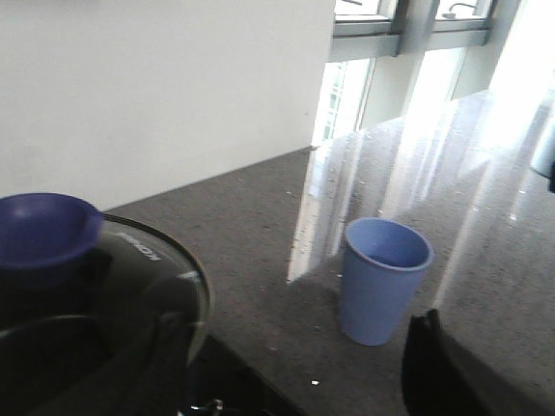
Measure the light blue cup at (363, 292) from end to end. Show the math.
Physical size ≈ 12.1 cm
Edge pixels: (343, 330), (400, 223)
Size in the image = √((400 - 343)² + (330 - 223)²) = 121 px
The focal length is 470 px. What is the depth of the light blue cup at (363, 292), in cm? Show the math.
Distance from the camera = focal length × physical size / size in the image = 470 × 12.1 / 121 = 47.0 cm
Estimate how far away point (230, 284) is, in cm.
51.7
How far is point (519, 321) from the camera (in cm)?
54.6
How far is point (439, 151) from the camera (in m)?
0.966
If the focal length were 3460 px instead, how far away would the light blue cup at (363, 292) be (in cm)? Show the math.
Distance from the camera = focal length × physical size / size in the image = 3460 × 12.1 / 121 = 346.0 cm
